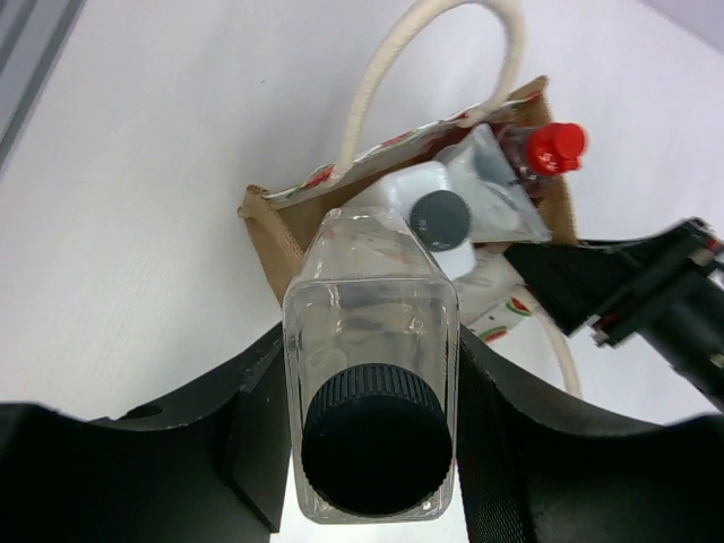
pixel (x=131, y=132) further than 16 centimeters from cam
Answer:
Yes.
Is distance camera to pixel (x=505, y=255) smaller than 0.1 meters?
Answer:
No.
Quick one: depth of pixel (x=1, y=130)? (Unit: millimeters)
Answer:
That's 356 millimeters.
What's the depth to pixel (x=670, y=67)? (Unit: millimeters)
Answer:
Somewhere near 507 millimeters.
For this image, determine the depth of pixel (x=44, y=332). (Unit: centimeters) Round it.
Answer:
Its depth is about 36 centimeters.
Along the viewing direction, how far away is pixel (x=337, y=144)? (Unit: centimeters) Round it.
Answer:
Roughly 42 centimeters.
